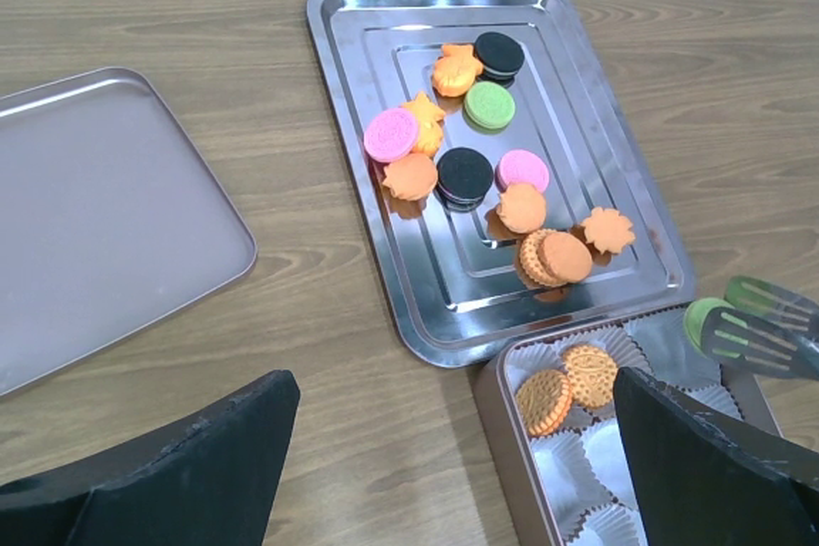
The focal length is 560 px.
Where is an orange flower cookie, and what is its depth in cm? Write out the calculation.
Pixel: (413, 177)
Edges: (390, 189), (436, 166)
Span in the image = sqrt((436 - 390)**2 + (189 - 166)**2) = 51 px
True span ~ 4.0 cm
Depth = focal length * true span / span in the image = 560 * 4.0 / 51 = 43.9 cm
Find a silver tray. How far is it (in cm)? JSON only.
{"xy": [462, 304], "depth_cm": 41.2}
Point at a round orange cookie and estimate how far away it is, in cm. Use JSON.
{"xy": [545, 397], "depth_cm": 36.7}
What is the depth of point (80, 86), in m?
0.382
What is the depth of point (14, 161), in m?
0.357
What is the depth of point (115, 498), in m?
0.073
